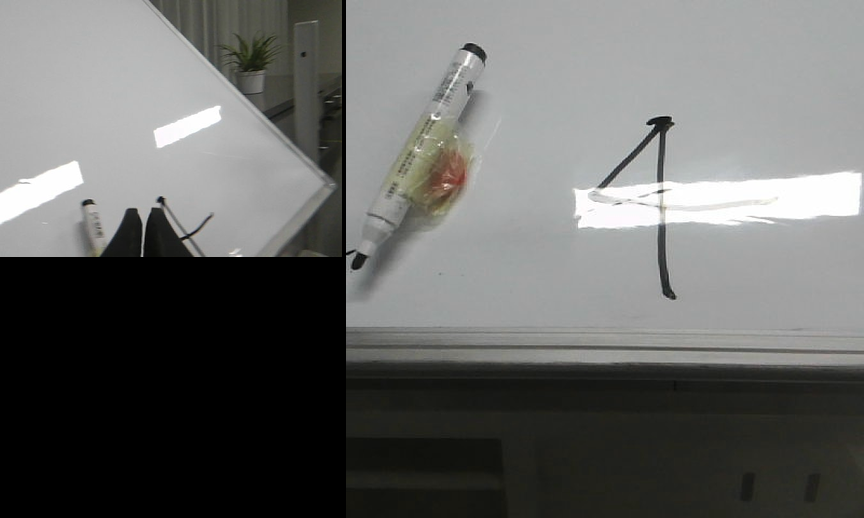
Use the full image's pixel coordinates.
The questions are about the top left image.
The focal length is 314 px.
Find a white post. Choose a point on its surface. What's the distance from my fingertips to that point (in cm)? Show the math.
Where the fingertips would meet: at (142, 230), depth ≈ 11.6 cm
White post: at (306, 84), depth ≈ 57.3 cm
Forward = object depth - fingertip depth = 57.3 - 11.6 = 45.7 cm
Right of the fingertips ≈ 29.4 cm
Down from the fingertips ≈ -13.5 cm
Total distance = √(forward² + right² + down²) = √(45.7² + 29.4² + (-13.5)²) = 56.0 cm
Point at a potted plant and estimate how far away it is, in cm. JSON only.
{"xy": [251, 64], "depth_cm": 187.1}
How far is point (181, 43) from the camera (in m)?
0.67
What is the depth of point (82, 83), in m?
0.45
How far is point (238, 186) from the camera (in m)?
0.47
